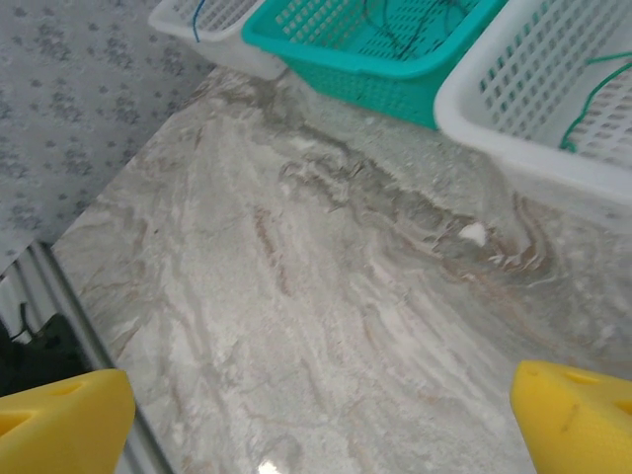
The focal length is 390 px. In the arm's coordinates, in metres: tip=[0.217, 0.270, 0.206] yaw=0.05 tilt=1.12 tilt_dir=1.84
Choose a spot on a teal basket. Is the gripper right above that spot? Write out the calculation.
Teal basket: pixel (389, 68)
Where the gripper would land: (454, 460)
Error right in the image ≈ 0.027 m, ignoring height (the point only appears left of the landing spot because of the viewpoint)
Error up in the image ≈ 0.230 m
Image right, in the arm's axes = (cos(yaw), sin(yaw)) = (cos(0.05), sin(0.05)) = (0.999, 0.050)
Image up, in the arm's axes = (-sin(yaw), cos(yaw)) = (-0.050, 0.999)
Move = error right × image right + error up × image up = 0.027 × (0.999, 0.050) + 0.230 × (-0.050, 0.999) = (0.015, 0.231) m
New position = tip + move = (0.217, 0.270) + (0.015, 0.231) = (0.232, 0.501) m
Distance to move = √(0.015² + 0.231²) = 0.231 m
Lined up (within 0.02 m)? 0.231 ≥ 0.02, so no
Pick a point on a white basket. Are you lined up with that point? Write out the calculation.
White basket: pixel (510, 101)
Where the gripper would land: (454, 460)
Error right in the image ≈ 0.095 m
Error up in the image ≈ 0.203 m
Image right, in the arm's axes = (cos(yaw), sin(yaw)) = (cos(0.05), sin(0.05)) = (0.999, 0.050)
Image up, in the arm's axes = (-sin(yaw), cos(yaw)) = (-0.050, 0.999)
Move = error right × image right + error up × image up = 0.095 × (0.999, 0.050) + 0.203 × (-0.050, 0.999) = (0.085, 0.208) m
New position = tip + move = (0.217, 0.270) + (0.085, 0.208) = (0.302, 0.478) m
Distance to move = √(0.085² + 0.208²) = 0.225 m
Lined up (within 0.02 m)? 0.225 ≥ 0.02, so no
